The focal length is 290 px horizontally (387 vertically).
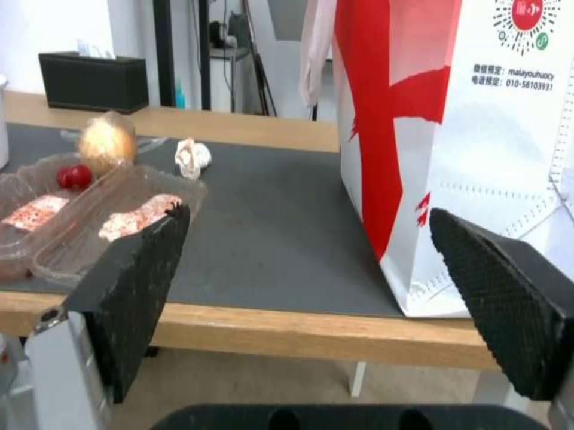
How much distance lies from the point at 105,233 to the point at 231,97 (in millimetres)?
1845

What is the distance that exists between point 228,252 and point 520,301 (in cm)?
28.9

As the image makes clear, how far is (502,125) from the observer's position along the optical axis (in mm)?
213

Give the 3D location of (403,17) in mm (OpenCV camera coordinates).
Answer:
(87, -109, 220)

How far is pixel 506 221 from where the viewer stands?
23.3cm

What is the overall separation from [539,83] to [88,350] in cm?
27.5

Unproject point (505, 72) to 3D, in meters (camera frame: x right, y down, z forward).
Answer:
(0.151, -0.072, 0.202)

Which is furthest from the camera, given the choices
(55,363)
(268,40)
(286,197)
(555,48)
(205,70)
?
(268,40)

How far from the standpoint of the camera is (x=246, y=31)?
8.424 ft

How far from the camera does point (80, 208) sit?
0.318 meters

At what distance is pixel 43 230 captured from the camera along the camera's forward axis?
0.279 m

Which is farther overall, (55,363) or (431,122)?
(431,122)

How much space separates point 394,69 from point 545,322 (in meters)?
0.196

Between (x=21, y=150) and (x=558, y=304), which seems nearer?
(x=558, y=304)

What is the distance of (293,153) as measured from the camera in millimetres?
610

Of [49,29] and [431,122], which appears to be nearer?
[431,122]

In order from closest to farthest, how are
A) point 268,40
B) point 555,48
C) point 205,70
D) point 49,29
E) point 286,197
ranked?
point 555,48 < point 286,197 < point 49,29 < point 205,70 < point 268,40

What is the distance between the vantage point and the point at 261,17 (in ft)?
9.321

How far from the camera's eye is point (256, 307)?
0.275 metres

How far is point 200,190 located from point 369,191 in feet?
0.830

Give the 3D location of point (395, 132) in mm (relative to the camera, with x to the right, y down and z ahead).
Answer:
(90, -49, 246)

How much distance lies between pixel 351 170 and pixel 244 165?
250 millimetres

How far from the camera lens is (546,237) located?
23.6cm
